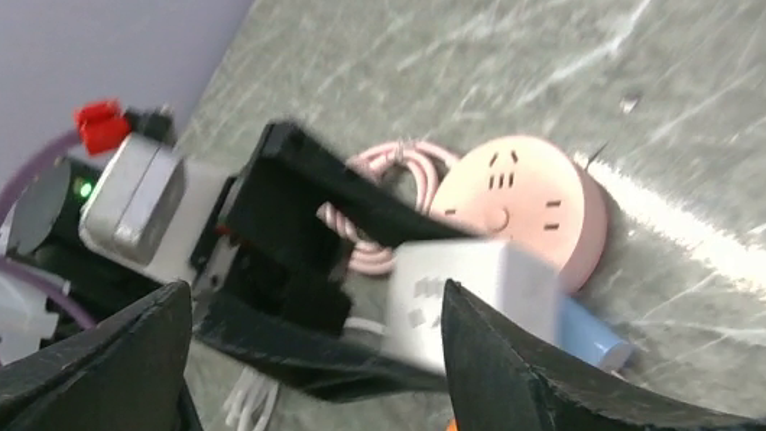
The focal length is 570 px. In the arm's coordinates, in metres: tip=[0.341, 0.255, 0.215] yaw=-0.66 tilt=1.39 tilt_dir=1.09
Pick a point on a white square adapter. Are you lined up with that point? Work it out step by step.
White square adapter: pixel (513, 279)
Going straight down, the gripper lands at: (626, 386)
Gap right in the image ≈ -0.008 m
Gap up in the image ≈ 0.037 m
Image right, in the arm's axes = (cos(yaw), sin(yaw)) = (cos(-0.66), sin(-0.66)) = (0.790, -0.613)
Image up, in the arm's axes = (-sin(yaw), cos(yaw)) = (0.613, 0.790)
Move = gap right × image right + gap up × image up = -0.008 × (0.790, -0.613) + 0.037 × (0.613, 0.790) = (0.016, 0.034) m
New position = tip + move = (0.341, 0.255) + (0.016, 0.034) = (0.357, 0.289) m
Length of the move = √(0.016² + 0.034²) = 0.038 m
Lined up (within 0.02 m)? 0.038 ≥ 0.02, so no
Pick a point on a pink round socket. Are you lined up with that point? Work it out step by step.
Pink round socket: pixel (516, 188)
Going straight down, the gripper lands at: (626, 386)
Gap right in the image ≈ -0.026 m
Gap up in the image ≈ 0.108 m
Image right, in the arm's axes = (cos(yaw), sin(yaw)) = (cos(-0.66), sin(-0.66)) = (0.790, -0.613)
Image up, in the arm's axes = (-sin(yaw), cos(yaw)) = (0.613, 0.790)
Move = gap right × image right + gap up × image up = -0.026 × (0.790, -0.613) + 0.108 × (0.613, 0.790) = (0.046, 0.101) m
New position = tip + move = (0.341, 0.255) + (0.046, 0.101) = (0.387, 0.356) m
Length of the move = √(0.046² + 0.101²) = 0.111 m
Lined up (within 0.02 m)? 0.111 ≥ 0.02, so no
